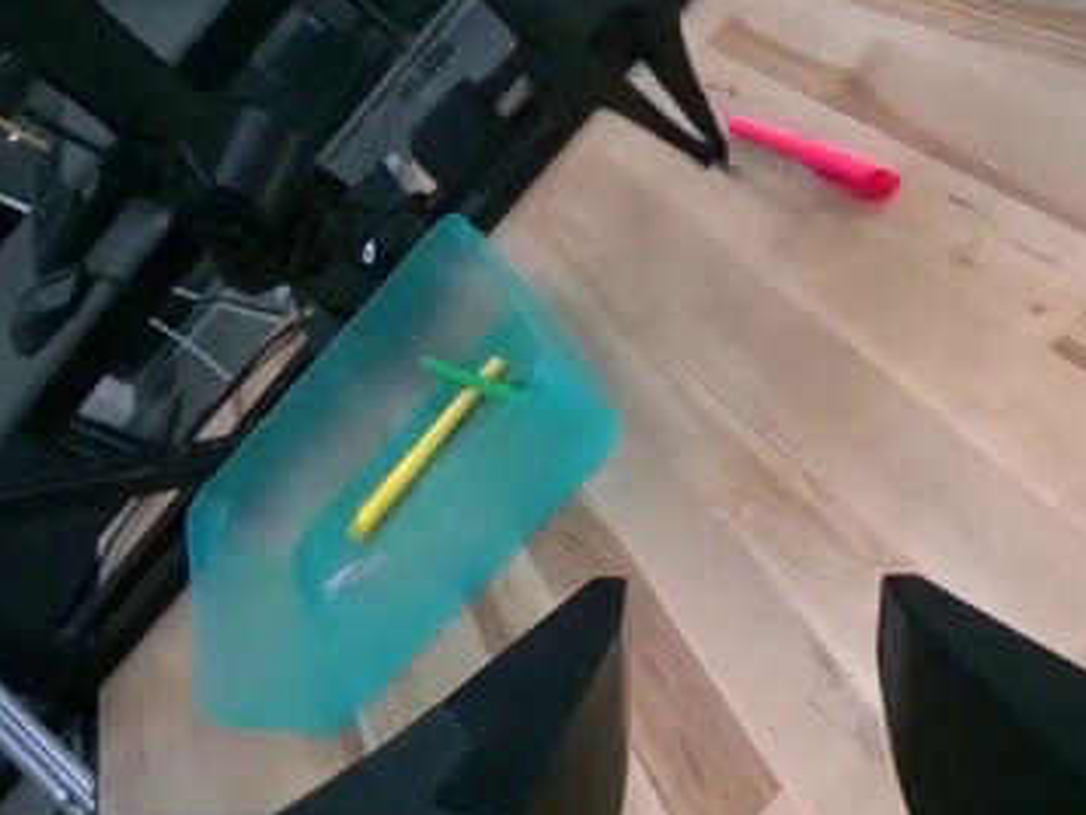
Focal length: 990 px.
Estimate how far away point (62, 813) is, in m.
0.662
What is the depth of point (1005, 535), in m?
0.340
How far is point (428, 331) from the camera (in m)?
0.604
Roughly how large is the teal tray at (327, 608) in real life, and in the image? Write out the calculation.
True size: about 26.1 cm
Edge pixels: (199, 703), (548, 311)
Apparent size = sqrt((548 - 199)^2 + (703 - 311)^2) = 525 px
